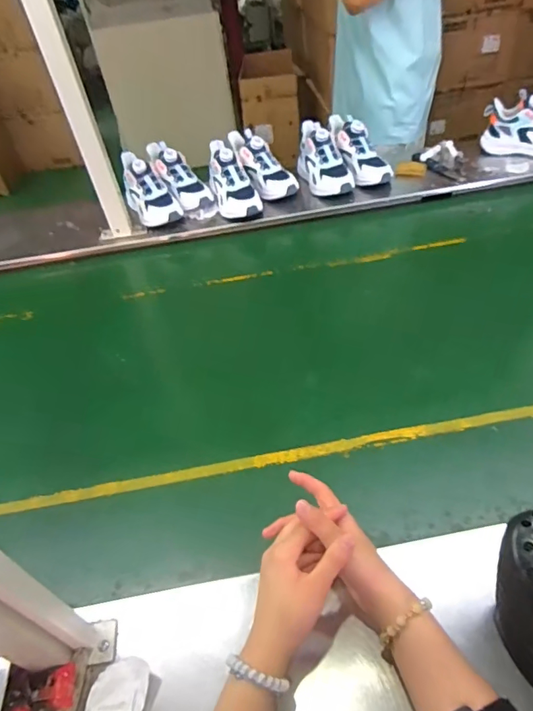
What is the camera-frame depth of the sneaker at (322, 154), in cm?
110.2
